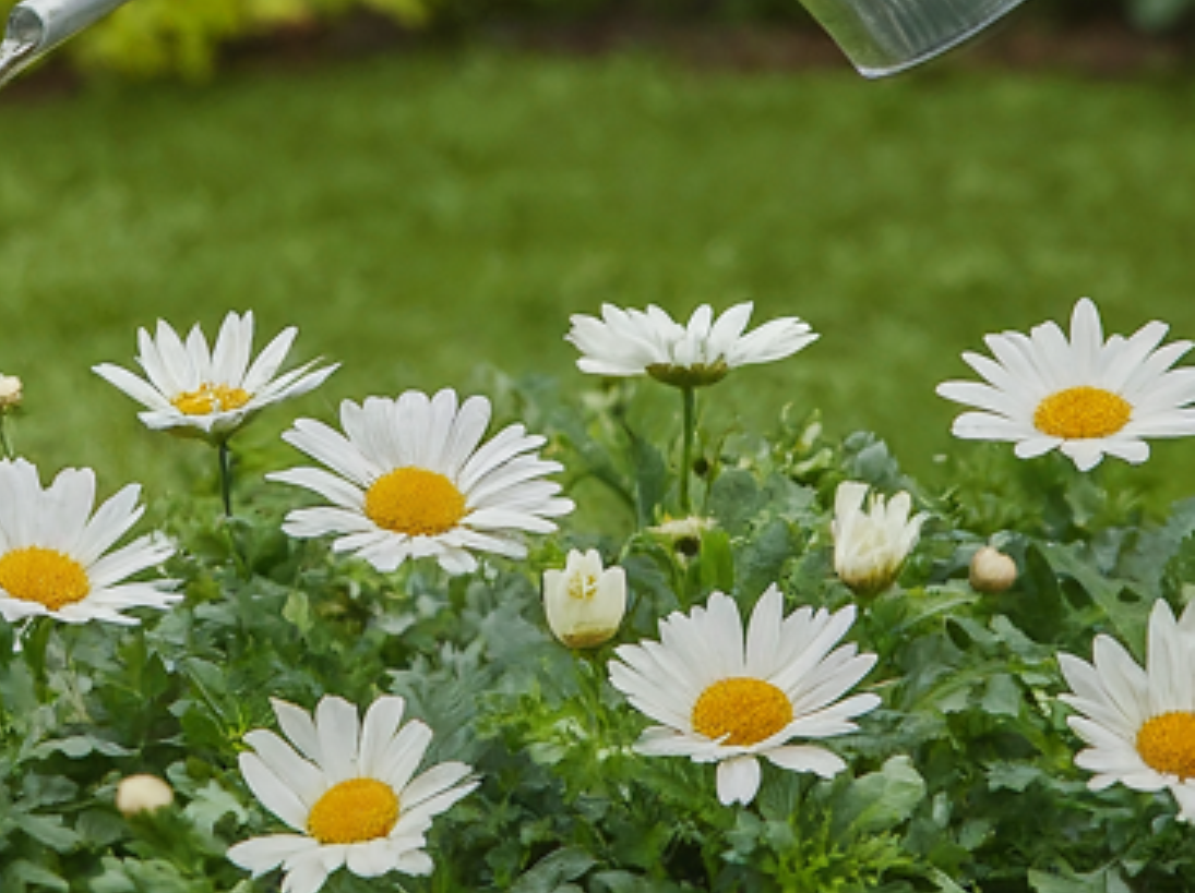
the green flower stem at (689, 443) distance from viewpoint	845mm
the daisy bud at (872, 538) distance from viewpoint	786mm
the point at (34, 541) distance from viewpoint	797mm
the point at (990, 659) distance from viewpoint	828mm
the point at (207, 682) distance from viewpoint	803mm
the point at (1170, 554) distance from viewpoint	862mm
